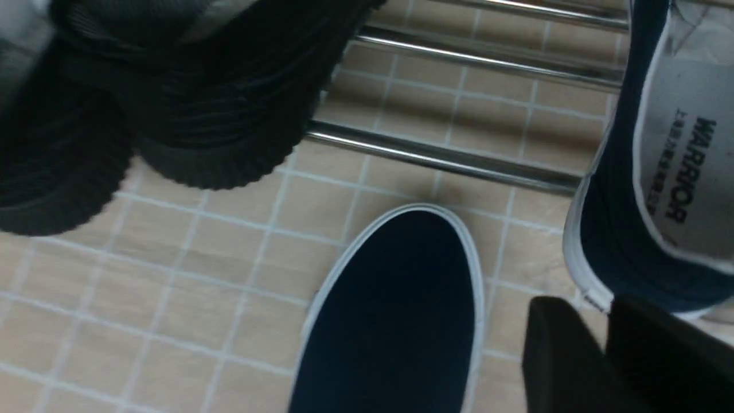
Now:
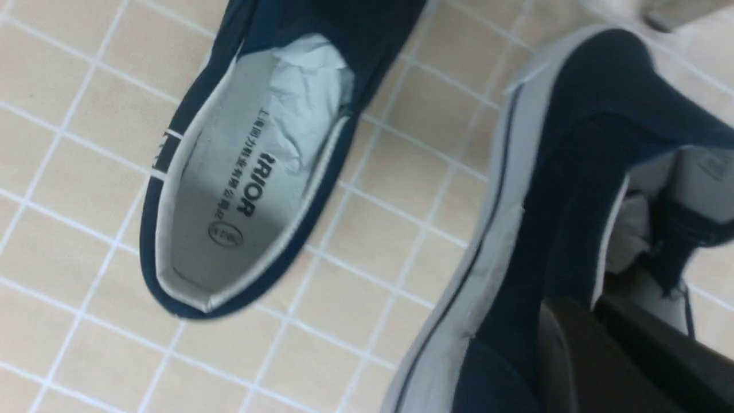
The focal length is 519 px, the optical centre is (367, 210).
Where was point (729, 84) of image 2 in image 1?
out of view
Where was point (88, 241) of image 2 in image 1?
out of view
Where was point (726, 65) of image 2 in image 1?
out of view
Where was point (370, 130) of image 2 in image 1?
out of view
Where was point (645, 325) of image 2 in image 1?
on the gripper
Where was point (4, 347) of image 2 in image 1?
out of view
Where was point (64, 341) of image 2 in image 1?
out of view
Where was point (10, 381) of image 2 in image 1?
out of view
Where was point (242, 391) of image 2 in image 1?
out of view
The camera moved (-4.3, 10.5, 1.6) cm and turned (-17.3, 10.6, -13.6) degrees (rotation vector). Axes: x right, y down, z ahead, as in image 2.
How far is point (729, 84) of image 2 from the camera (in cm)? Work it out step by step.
Same point in image 1: out of view, so can't triangulate
Depth by eye ≈ 33.0 cm
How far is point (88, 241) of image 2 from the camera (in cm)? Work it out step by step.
Same point in image 1: out of view, so can't triangulate
Depth by eye ≈ 28.1 cm
